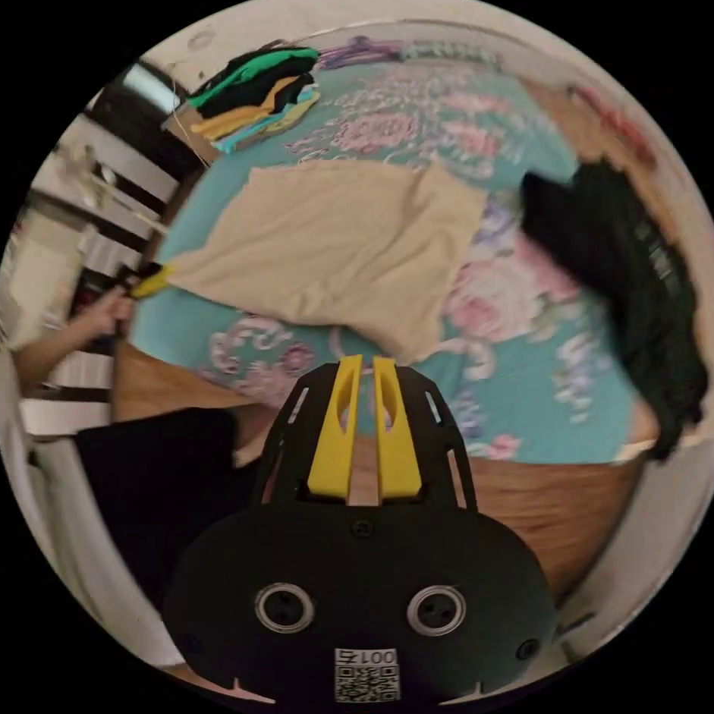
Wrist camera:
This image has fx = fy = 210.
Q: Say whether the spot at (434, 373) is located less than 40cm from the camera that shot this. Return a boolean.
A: True
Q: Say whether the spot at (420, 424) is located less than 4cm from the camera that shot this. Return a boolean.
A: False
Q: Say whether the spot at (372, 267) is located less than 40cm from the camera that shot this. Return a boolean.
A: True
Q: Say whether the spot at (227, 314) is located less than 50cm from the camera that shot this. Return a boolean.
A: True
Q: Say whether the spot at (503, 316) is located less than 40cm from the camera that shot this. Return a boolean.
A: True
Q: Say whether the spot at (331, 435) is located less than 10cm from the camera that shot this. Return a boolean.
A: True
